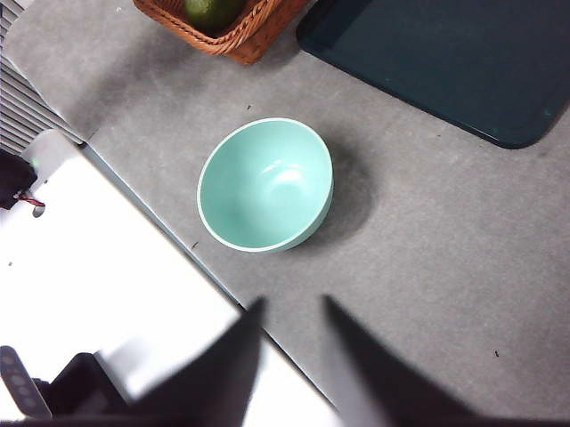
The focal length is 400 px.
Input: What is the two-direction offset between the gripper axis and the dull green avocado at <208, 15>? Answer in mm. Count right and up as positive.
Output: -95, +115
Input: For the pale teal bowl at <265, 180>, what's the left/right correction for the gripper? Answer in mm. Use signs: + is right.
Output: -26
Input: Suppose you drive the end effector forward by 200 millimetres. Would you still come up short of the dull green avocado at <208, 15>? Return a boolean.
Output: true
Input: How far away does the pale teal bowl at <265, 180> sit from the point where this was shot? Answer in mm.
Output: 389
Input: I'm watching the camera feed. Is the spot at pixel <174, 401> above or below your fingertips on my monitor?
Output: below
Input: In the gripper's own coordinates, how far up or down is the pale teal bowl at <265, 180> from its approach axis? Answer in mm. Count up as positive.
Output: -39
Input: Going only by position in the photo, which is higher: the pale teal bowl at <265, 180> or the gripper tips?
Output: the pale teal bowl at <265, 180>
